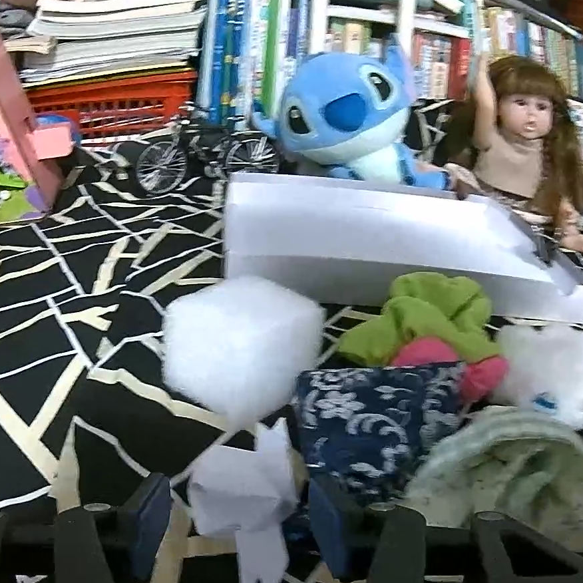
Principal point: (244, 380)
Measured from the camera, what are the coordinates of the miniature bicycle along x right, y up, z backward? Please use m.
[-0.015, 0.259, -0.551]

